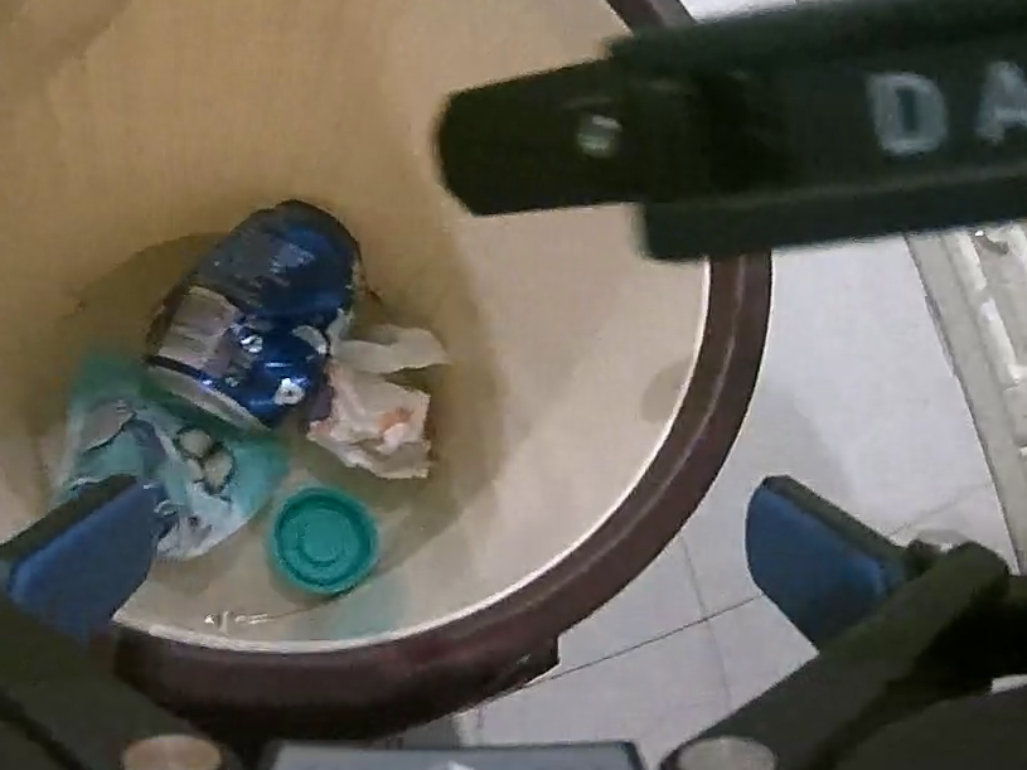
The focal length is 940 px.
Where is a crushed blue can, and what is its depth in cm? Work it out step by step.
Position in the image: (245, 335)
Endpoints: (189, 399), (348, 232)
Apparent span = √((348 - 189)² + (399 - 232)²) = 231 px
Real span ≈ 10.7 cm
Distance = focal length · real span / apparent span = 940 · 10.7 / 231 = 43.5 cm
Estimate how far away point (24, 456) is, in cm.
36.0
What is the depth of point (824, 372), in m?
0.877
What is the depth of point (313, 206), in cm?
44.2
